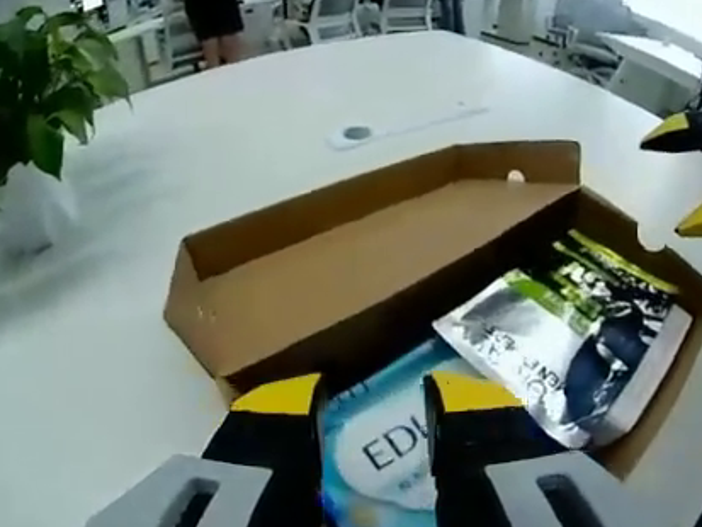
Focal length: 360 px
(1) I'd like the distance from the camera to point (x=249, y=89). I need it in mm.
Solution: 664 millimetres
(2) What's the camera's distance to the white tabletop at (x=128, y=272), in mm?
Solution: 328 millimetres
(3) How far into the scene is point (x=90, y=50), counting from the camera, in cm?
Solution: 31.1 centimetres
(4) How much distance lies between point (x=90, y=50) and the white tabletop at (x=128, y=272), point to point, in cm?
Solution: 29.5 centimetres
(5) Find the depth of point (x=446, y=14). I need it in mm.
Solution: 2870 millimetres
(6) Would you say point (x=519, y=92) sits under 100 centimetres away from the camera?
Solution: yes
